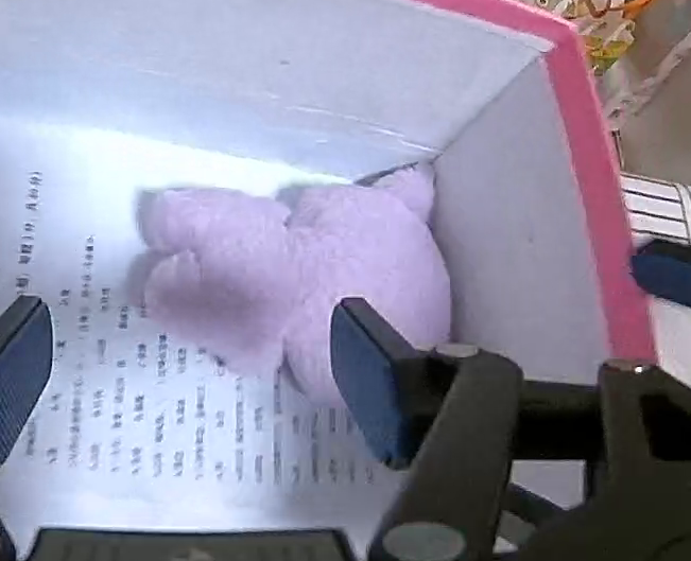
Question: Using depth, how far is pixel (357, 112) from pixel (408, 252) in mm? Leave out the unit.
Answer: 50

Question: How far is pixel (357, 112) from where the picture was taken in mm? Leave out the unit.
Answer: 262

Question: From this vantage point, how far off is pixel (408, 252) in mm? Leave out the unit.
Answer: 264

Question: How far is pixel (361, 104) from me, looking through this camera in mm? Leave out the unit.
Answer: 259

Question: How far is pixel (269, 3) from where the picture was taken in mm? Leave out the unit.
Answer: 212

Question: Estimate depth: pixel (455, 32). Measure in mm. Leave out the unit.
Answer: 228

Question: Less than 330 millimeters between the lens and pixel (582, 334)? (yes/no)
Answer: Yes.

